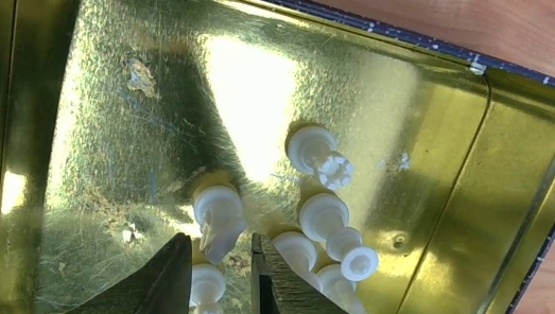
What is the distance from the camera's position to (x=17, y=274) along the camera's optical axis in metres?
0.159

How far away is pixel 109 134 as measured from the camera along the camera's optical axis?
151 millimetres

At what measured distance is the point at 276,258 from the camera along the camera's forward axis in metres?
0.117

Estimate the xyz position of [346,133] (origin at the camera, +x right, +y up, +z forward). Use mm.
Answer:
(25, 9, 172)

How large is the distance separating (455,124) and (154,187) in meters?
0.117

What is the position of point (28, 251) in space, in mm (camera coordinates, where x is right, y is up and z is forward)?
(-91, -35, 157)

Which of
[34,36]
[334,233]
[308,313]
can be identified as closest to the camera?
[308,313]

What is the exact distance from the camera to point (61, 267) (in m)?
0.162

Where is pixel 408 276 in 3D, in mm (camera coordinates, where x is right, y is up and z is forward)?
(57, -52, 201)

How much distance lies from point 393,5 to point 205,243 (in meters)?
0.105

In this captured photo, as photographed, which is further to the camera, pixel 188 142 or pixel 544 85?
pixel 188 142

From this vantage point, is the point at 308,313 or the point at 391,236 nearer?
the point at 308,313

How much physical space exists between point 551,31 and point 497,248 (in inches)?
3.42

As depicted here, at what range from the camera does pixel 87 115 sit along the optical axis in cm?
14.8

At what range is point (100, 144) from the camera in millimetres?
152

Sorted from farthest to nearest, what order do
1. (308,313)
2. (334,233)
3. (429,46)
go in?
(334,233)
(429,46)
(308,313)

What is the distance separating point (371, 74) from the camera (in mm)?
168

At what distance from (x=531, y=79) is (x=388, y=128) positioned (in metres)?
0.057

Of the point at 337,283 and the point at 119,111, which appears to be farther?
the point at 337,283

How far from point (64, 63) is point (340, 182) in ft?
0.312

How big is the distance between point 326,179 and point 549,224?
0.069 meters

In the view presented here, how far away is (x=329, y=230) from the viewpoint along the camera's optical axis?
166 millimetres

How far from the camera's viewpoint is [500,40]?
18.1 centimetres
